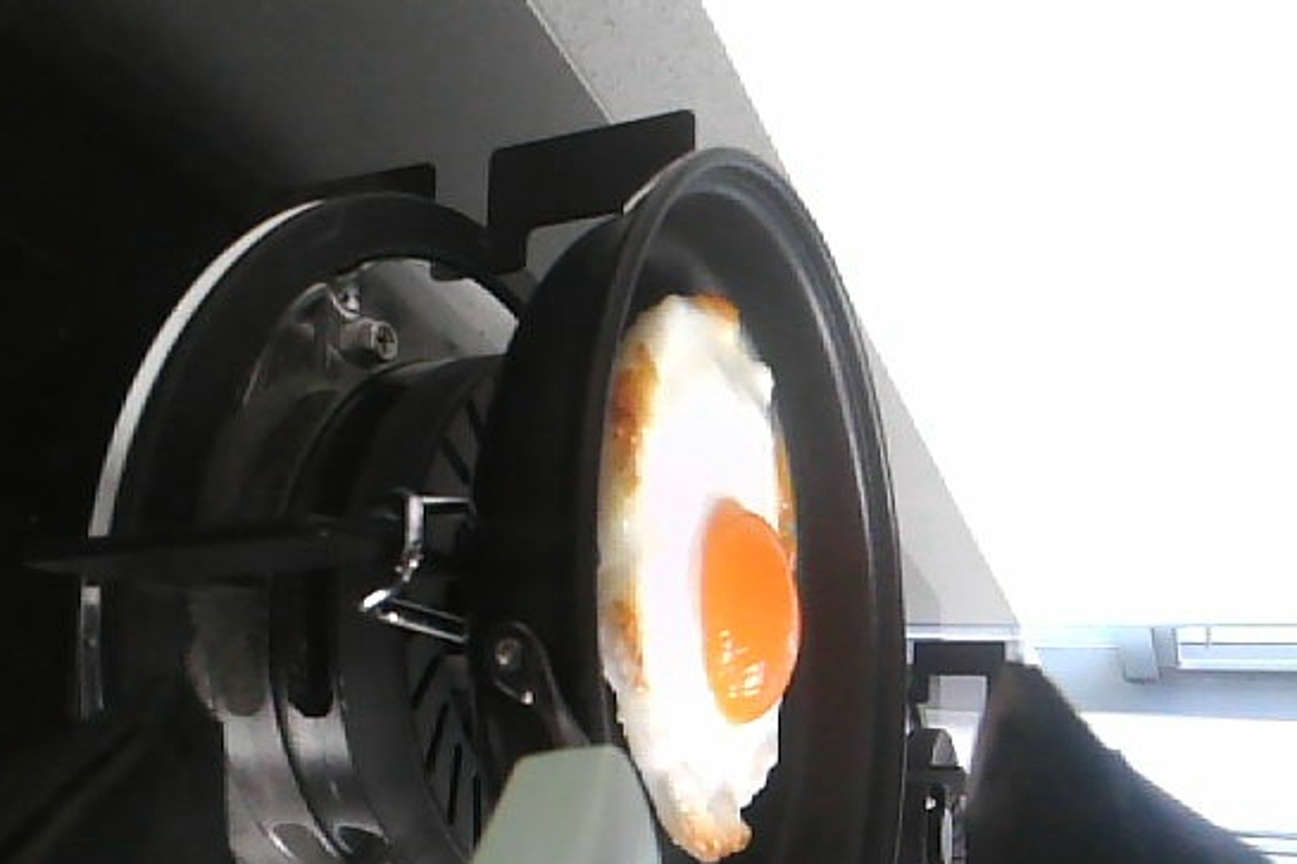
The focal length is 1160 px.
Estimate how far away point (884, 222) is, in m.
0.56
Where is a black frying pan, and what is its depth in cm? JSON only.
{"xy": [834, 789], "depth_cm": 27.8}
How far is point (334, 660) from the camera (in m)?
0.20
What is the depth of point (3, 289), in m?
0.17
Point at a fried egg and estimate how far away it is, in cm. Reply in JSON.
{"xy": [703, 598], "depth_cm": 22.5}
